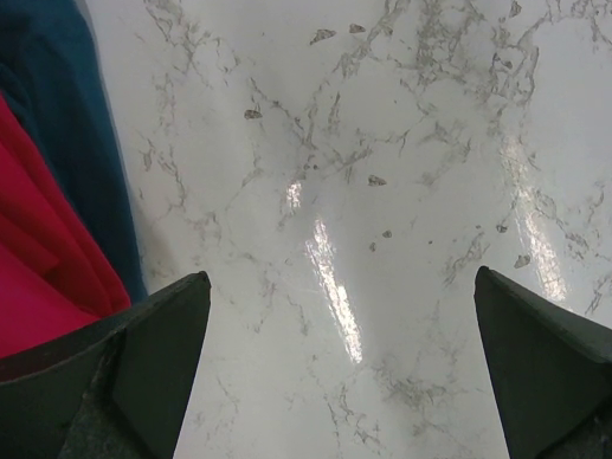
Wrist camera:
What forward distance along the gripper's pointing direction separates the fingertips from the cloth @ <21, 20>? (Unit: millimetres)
Roughly 168 millimetres ahead of the tips.

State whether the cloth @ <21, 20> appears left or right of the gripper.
Left, that's it.

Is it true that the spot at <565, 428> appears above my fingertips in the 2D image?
No.

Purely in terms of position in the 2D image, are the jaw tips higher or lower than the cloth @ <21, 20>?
The jaw tips are lower in the 2D image.

